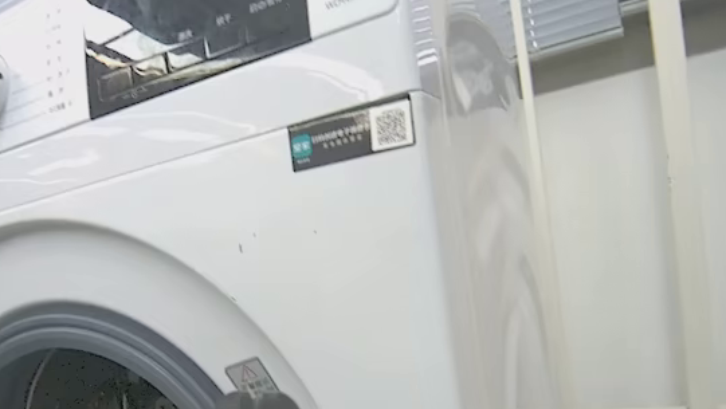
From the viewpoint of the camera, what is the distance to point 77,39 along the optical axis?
1.305 ft

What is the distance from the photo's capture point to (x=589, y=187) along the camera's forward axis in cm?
110.1

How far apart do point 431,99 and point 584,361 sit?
87.7 cm

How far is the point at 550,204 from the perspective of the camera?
3.640 feet

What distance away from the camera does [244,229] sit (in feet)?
1.16

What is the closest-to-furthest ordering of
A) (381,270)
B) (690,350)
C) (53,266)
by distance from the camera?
(381,270) → (53,266) → (690,350)

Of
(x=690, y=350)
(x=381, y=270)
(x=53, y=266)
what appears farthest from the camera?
(x=690, y=350)

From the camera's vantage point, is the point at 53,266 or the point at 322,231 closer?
the point at 322,231

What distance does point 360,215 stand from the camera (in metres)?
0.33

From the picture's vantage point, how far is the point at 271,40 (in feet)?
1.15

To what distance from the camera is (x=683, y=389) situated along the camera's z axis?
1061 mm

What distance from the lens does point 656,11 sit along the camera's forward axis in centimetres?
101.3

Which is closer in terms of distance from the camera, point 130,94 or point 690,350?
point 130,94

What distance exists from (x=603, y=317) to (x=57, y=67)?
0.93 meters

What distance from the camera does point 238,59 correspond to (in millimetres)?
357

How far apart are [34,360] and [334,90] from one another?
0.30 metres

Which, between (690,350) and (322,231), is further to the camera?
(690,350)

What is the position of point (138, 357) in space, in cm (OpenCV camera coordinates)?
(-13.1, 9.1, 36.9)

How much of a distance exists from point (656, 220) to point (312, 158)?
86.8 cm

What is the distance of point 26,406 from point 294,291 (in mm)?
285

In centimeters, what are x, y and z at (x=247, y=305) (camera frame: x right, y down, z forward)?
(-6.1, 5.5, 35.1)

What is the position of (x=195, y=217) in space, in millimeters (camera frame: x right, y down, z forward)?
(-93, 7, 363)

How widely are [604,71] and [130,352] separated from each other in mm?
921
